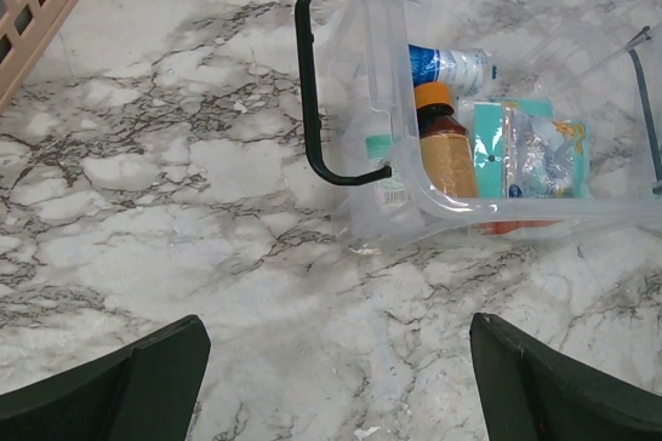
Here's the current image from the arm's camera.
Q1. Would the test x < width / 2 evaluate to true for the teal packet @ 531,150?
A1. no

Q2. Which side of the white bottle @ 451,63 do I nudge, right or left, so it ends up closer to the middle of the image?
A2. right

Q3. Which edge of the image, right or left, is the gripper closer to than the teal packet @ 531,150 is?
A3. left

